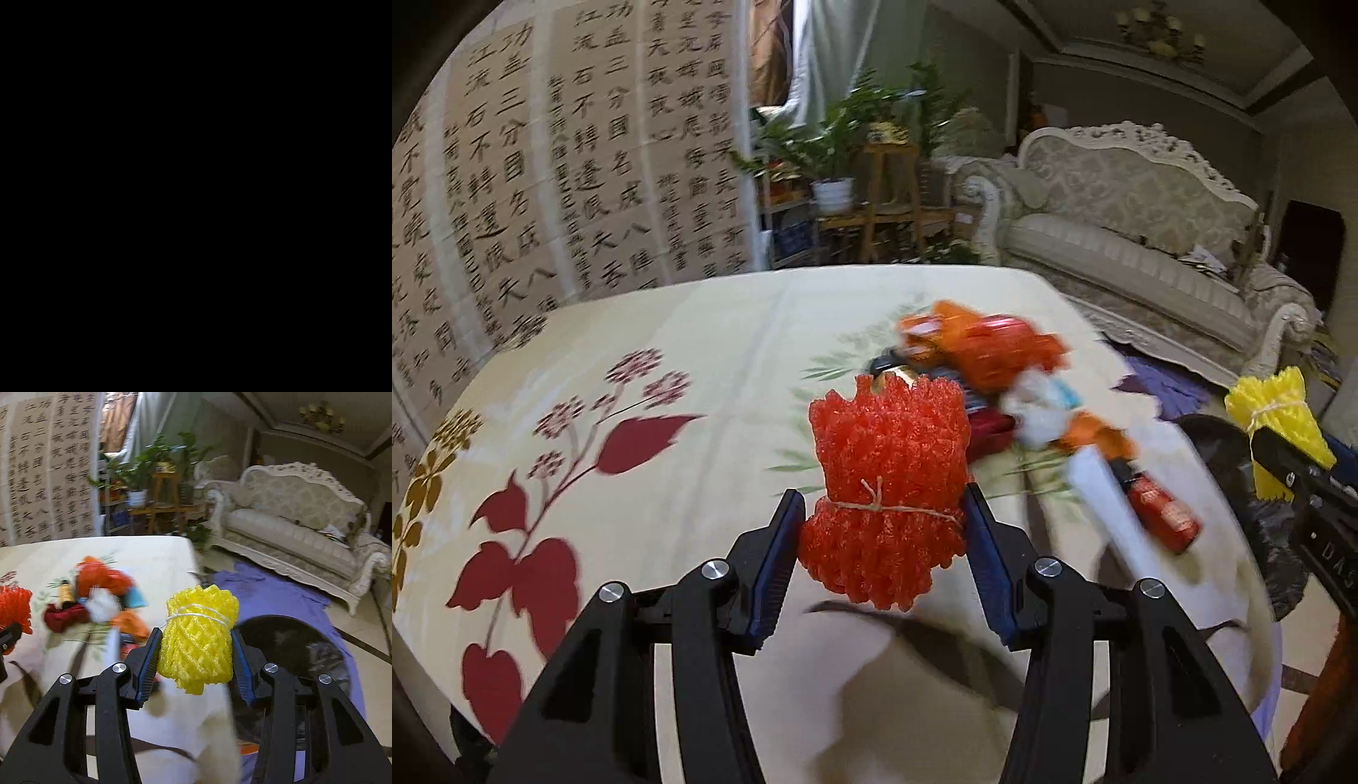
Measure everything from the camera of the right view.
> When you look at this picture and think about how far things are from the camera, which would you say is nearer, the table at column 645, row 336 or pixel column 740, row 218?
The table at column 645, row 336 is the nearer one.
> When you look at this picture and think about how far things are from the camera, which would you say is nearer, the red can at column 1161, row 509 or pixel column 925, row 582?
Pixel column 925, row 582 is the nearer one.
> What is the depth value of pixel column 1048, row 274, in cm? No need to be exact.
Estimated at 151 cm.
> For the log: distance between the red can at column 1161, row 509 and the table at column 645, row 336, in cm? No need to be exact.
About 45 cm apart.
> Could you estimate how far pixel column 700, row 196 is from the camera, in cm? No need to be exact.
Roughly 88 cm.
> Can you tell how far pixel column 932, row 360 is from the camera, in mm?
260 mm from the camera.
